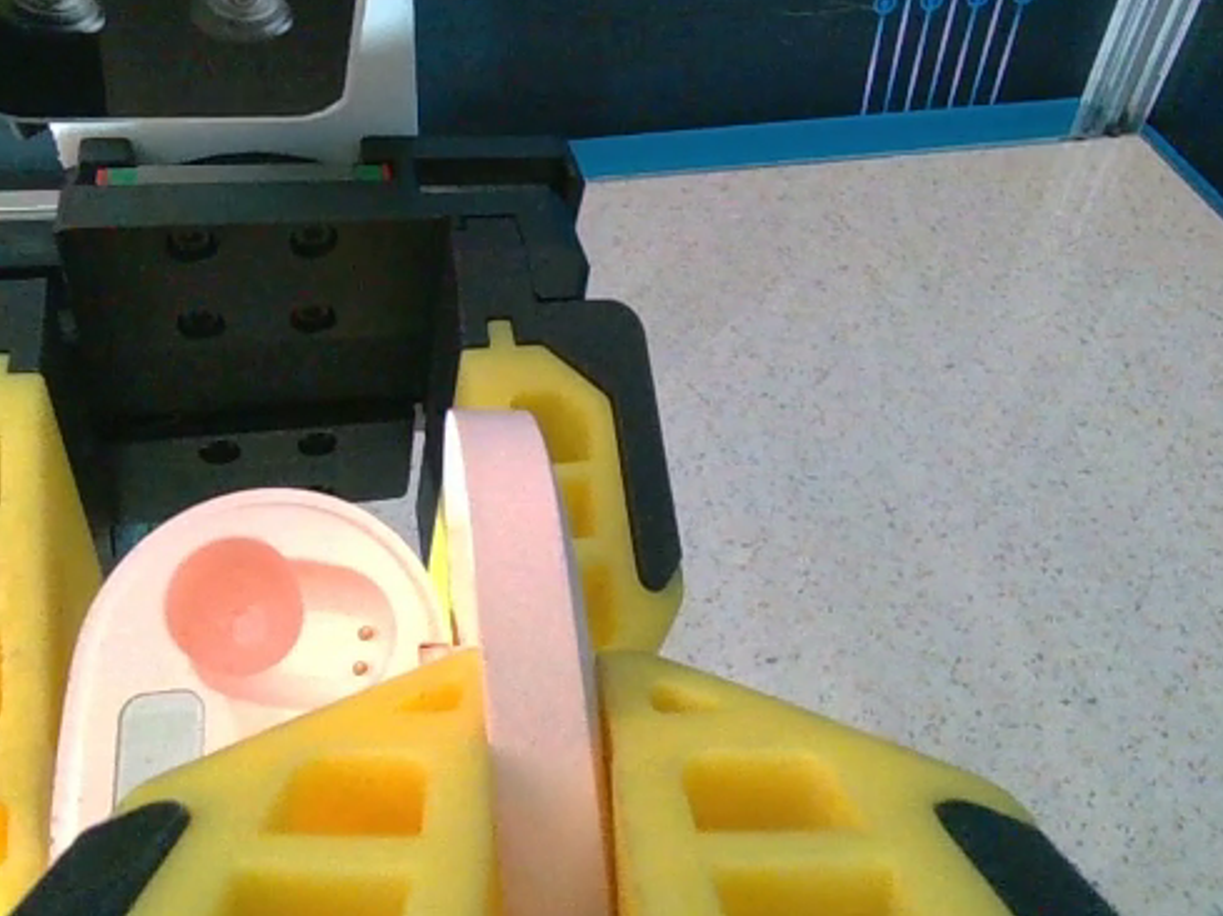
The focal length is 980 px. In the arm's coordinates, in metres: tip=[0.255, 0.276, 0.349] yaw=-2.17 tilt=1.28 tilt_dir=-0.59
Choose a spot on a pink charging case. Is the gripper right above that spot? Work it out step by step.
Pink charging case: at (268, 601)
Where the gripper would land: (556, 699)
Gap right in the image ≈ -0.032 m
Gap up in the image ≈ 0.015 m
Image right, in the arm's axes = (cos(yaw), sin(yaw)) = (cos(-2.17), sin(-2.17)) = (-0.564, -0.826)
Image up, in the arm's axes = (-sin(yaw), cos(yaw)) = (0.826, -0.564)
Move = gap right × image right + gap up × image up = -0.032 × (-0.564, -0.826) + 0.015 × (0.826, -0.564) = (0.030, 0.018) m
Goal = tip + move = (0.255, 0.276) + (0.030, 0.018) = (0.285, 0.294) m
Length of the move = √(0.030² + 0.018²) = 0.035 m
Lined up (within 0.02 m)? 0.035 ≥ 0.02, so no
